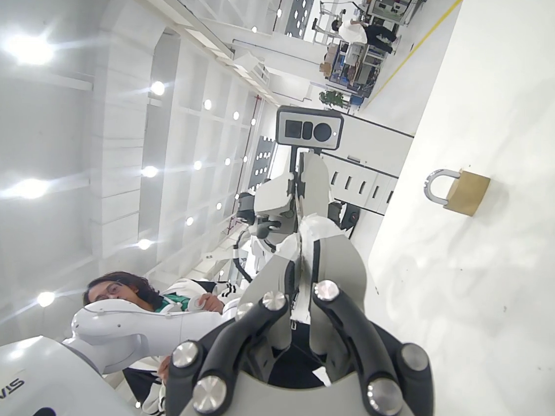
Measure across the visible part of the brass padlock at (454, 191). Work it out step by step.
Real size ≈ 4.6 cm
Edge pixels: (448, 210), (461, 170)
Size in pixels = √((461 - 448)² + (210 - 170)²) = 42 px
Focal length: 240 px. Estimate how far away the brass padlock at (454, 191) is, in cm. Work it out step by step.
Distance = focal length × real size / size in pixels = 240 × 4.6 / 42 = 26.3 cm
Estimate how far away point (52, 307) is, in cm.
298.6
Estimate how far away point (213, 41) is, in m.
3.805
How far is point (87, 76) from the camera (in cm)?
252.3
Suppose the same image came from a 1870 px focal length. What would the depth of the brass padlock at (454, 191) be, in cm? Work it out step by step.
Distance = focal length × real size / size in pixels = 1870 × 4.6 / 42 = 204.8 cm
